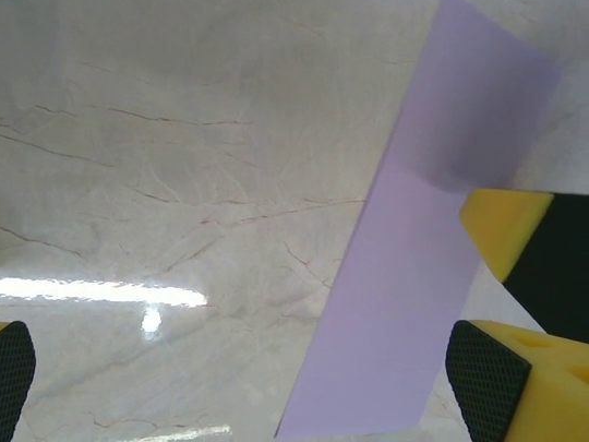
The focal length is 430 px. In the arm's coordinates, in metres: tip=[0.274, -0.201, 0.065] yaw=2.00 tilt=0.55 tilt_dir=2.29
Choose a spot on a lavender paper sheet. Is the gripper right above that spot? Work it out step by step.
Lavender paper sheet: pixel (479, 93)
Where the gripper would land: (158, 255)
Offset right in the picture ≈ 0.146 m
Offset up in the picture ≈ 0.041 m
Picture right, in the arm's axes = (cos(yaw), sin(yaw)) = (cos(2.00), sin(2.00)) = (-0.416, 0.909)
Picture up, in the arm's axes = (-sin(yaw), cos(yaw)) = (-0.909, -0.416)
Move = offset right · picture right + offset up · picture up = 0.146 · (-0.416, 0.909) + 0.041 · (-0.909, -0.416) = (-0.098, 0.116) m
Goal = tip + move = (0.274, -0.201) + (-0.098, 0.116) = (0.176, -0.085) m
Length of the move = √((-0.098)² + 0.116²) = 0.152 m
Lined up (within 0.02 m)? 0.152 ≥ 0.02, so no
